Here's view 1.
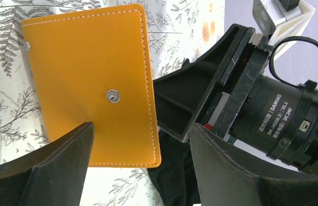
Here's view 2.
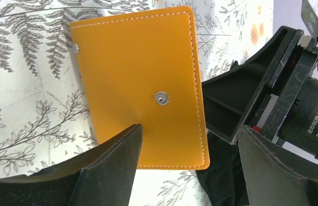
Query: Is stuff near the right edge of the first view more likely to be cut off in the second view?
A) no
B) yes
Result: B) yes
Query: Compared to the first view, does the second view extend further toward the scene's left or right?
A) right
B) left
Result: B) left
